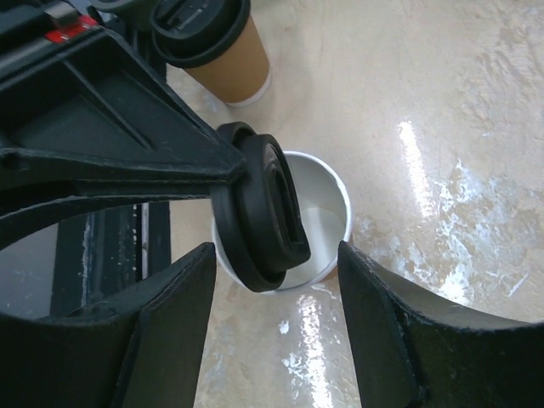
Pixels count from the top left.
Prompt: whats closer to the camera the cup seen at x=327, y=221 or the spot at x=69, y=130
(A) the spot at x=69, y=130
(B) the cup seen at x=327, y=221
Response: (A) the spot at x=69, y=130

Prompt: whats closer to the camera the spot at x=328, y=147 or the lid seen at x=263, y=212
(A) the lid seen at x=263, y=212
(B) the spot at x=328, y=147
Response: (A) the lid seen at x=263, y=212

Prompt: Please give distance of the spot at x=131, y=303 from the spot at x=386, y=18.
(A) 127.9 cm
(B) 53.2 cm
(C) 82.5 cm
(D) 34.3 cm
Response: (D) 34.3 cm

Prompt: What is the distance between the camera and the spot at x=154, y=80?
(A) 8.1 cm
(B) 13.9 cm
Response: (B) 13.9 cm

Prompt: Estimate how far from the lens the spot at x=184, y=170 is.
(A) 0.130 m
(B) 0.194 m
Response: (A) 0.130 m

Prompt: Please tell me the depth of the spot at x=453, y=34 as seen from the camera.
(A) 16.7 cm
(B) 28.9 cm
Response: (B) 28.9 cm

